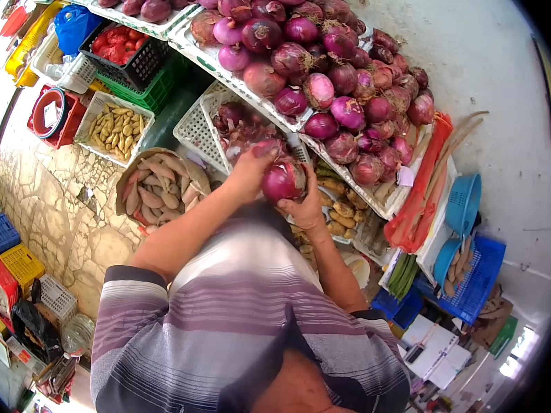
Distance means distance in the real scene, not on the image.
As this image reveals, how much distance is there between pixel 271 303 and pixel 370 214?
1239 mm

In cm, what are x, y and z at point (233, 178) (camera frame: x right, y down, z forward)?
(-8.0, -5.5, 39.8)

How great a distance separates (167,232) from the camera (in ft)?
1.103

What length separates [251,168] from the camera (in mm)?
405

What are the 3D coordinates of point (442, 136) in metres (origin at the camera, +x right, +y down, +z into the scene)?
(0.771, -0.300, 0.696)

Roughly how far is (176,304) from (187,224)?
0.559 ft

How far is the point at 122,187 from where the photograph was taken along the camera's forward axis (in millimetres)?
800

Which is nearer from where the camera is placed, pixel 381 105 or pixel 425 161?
pixel 381 105

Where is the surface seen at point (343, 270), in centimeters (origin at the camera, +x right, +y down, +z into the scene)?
(15.5, 14.4, 44.5)

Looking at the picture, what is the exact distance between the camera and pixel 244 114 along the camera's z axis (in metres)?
0.858

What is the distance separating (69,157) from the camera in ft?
2.922

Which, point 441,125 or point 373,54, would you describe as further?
point 441,125

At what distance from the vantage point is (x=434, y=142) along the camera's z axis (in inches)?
28.08

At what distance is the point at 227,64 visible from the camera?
1.369 ft

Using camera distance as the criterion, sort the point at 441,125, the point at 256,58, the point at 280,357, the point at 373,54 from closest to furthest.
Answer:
the point at 280,357, the point at 256,58, the point at 373,54, the point at 441,125

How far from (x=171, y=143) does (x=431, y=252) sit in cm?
159.3

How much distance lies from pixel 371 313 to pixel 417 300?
2.096 m

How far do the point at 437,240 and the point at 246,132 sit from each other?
3.699 ft

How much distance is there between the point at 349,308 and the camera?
0.413m

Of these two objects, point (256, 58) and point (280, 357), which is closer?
point (280, 357)

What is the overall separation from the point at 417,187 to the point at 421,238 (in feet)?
0.844

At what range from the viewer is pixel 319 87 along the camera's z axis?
454 mm

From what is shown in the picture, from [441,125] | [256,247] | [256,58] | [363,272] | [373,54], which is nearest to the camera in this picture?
[256,247]
